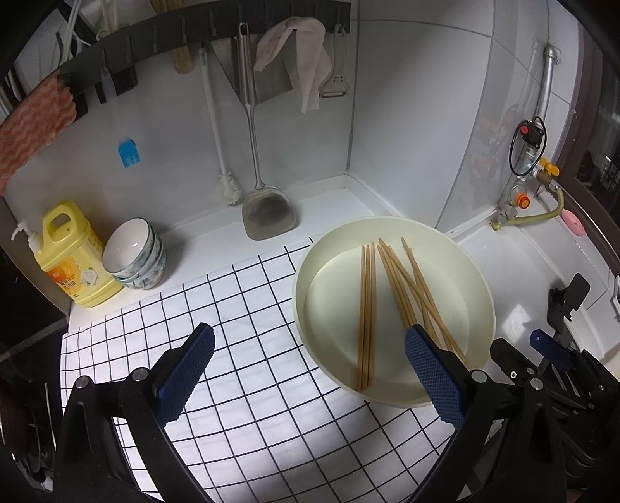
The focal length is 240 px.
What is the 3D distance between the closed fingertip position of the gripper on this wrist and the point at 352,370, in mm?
184

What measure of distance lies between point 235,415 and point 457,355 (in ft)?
1.034

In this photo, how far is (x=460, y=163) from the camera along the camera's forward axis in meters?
0.269

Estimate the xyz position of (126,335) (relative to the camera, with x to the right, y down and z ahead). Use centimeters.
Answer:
(-31.5, 13.3, 30.3)

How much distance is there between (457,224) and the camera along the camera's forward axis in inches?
15.97

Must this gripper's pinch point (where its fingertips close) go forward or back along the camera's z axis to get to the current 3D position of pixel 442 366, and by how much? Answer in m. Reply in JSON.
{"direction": "back", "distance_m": 0.057}

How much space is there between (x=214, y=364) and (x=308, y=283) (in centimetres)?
18.3

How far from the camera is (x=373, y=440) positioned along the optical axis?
0.744ft

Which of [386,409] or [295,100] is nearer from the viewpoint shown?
[386,409]

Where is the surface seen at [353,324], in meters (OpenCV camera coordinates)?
(0.060, 0.091, 0.313)

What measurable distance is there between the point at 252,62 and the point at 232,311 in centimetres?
36.5

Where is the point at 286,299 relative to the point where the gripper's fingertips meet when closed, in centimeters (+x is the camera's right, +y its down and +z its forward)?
(-3.6, 2.8, 23.4)

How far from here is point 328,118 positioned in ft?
1.369

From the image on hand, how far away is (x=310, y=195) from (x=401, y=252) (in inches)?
9.69

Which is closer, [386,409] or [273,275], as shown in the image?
[386,409]

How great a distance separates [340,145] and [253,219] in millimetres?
256

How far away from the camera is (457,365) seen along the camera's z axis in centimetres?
7.3

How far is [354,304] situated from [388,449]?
0.705 ft

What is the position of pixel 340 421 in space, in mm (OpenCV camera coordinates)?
(38, 206, 248)

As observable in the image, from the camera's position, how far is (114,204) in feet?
1.036

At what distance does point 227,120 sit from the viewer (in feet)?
1.079

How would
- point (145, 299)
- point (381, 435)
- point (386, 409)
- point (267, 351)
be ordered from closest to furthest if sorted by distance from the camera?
point (381, 435) → point (386, 409) → point (267, 351) → point (145, 299)

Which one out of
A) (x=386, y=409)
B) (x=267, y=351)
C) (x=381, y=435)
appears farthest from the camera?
(x=267, y=351)

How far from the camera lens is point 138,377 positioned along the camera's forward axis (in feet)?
0.198

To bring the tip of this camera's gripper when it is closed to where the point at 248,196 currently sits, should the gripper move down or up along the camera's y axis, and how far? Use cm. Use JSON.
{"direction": "up", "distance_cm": 14.3}

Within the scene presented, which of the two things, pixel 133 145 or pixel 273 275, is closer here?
pixel 133 145

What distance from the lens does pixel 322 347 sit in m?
0.292
